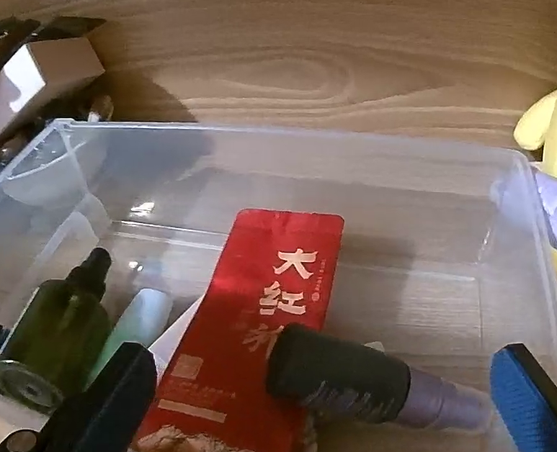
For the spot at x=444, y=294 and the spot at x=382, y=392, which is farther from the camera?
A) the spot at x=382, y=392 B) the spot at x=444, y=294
B)

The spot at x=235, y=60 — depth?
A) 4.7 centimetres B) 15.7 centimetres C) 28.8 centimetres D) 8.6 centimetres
C)

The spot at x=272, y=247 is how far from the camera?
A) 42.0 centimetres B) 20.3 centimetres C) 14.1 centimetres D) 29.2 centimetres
B)

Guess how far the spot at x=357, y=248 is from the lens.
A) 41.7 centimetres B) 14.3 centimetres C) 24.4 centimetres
C)

